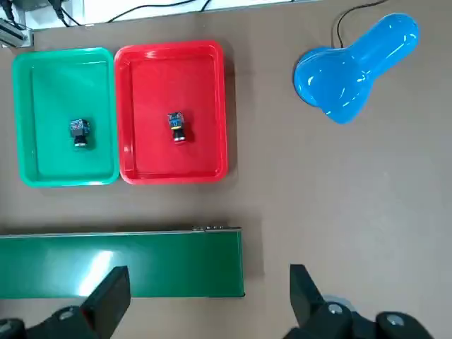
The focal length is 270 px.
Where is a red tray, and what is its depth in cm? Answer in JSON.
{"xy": [164, 79], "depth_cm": 67.2}
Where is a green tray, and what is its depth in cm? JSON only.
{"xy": [61, 86], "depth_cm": 69.4}
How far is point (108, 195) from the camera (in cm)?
69.9
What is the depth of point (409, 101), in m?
0.631
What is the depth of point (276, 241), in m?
0.670
